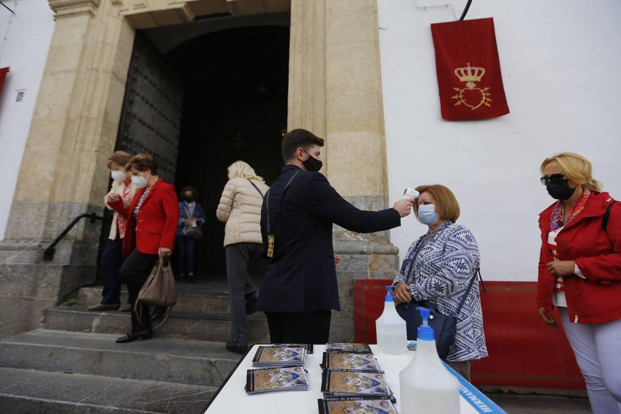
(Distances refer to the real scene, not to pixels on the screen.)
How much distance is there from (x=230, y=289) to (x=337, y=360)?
72.2 inches

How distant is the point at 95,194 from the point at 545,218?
18.0 ft

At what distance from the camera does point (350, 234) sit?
3.45m

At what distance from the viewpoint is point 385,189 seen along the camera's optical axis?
353cm

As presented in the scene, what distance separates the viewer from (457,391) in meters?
0.77

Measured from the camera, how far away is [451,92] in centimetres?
371

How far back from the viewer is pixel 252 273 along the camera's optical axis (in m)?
6.22

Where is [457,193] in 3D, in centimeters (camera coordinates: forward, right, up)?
(348, 171, 16)

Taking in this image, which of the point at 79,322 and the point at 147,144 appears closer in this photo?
the point at 79,322

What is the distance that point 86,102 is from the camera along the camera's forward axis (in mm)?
4660

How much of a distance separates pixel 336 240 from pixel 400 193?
938mm

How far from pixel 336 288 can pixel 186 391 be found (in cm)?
180

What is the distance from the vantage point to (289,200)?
168 centimetres

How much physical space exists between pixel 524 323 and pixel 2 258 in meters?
6.24

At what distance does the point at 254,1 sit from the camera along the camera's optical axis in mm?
4777

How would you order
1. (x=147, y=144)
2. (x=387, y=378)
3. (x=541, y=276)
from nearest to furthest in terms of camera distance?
(x=387, y=378) → (x=541, y=276) → (x=147, y=144)

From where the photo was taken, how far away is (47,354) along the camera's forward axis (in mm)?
2936

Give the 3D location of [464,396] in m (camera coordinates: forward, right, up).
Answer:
(0.97, 0.50, -0.61)

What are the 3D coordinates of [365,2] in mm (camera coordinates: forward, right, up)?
(4137, 757, 2821)

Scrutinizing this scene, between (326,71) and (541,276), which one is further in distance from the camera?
(326,71)

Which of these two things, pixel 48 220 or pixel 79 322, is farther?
pixel 48 220

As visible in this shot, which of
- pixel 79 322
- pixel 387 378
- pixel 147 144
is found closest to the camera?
pixel 387 378

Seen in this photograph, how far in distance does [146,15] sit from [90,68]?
1.30 m
